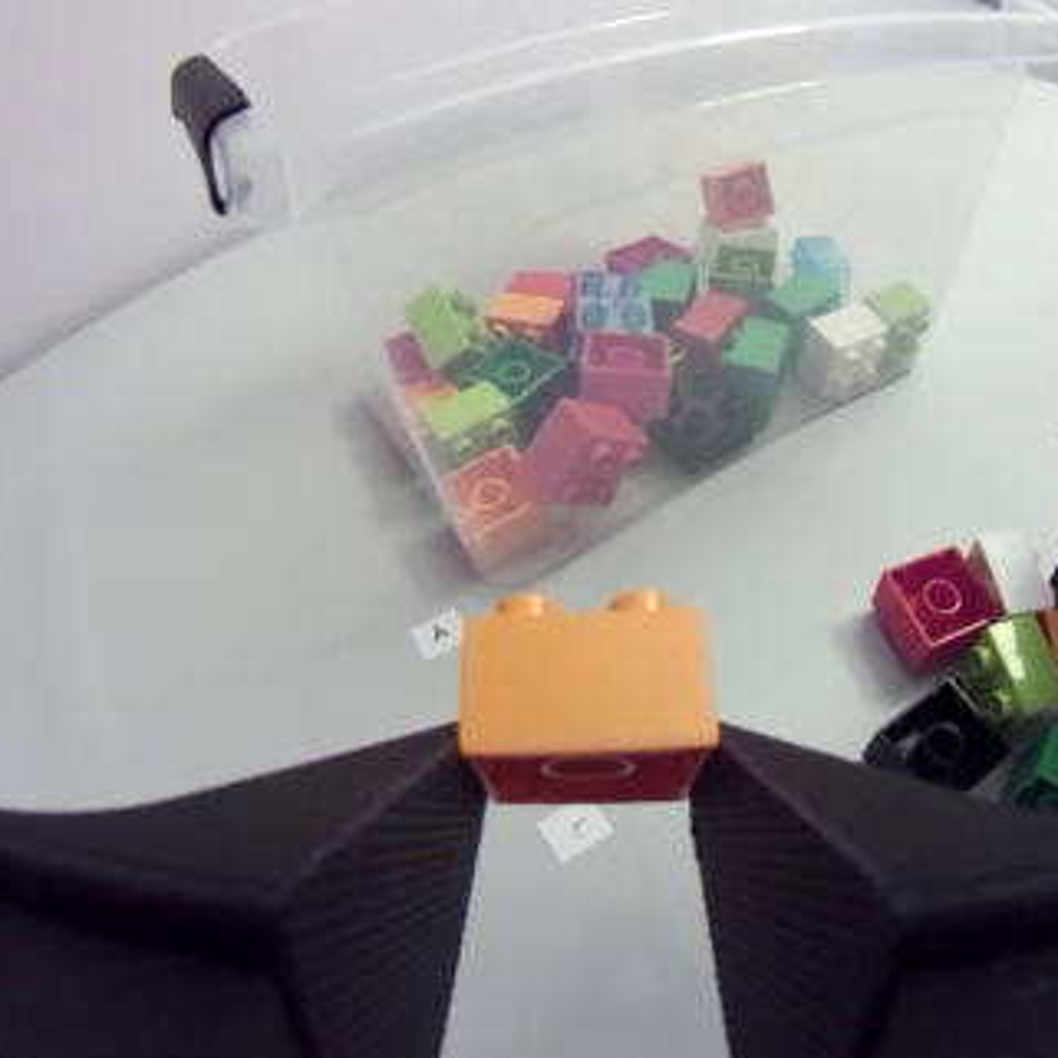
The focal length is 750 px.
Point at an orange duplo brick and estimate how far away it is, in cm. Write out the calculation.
Pixel: (588, 690)
Edges: (459, 697), (710, 697)
Size in pixels = 710 − 459 = 251 px
Actual size ≈ 3.1 cm
Depth = focal length × actual size ÷ size in pixels = 750 × 3.1 ÷ 251 = 9.3 cm
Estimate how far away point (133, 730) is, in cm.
24.0
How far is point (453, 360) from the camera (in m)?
0.176
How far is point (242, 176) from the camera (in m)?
0.118
